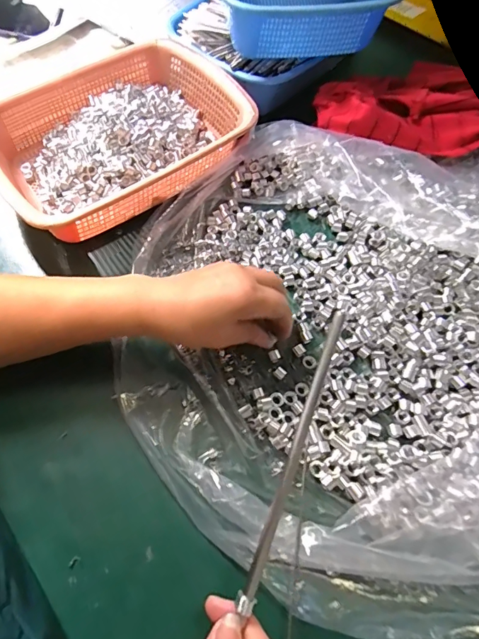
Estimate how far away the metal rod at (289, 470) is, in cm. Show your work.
Opposite edges: (339, 311), (242, 616)
Real size ≈ 21.7 cm
Size in pixels = √((339 - 242)² + (616 - 311)²) = 320 px
Focal length ≈ 410 px
Depth = focal length · real size / size in pixels = 410 · 21.7 / 320 = 27.8 cm
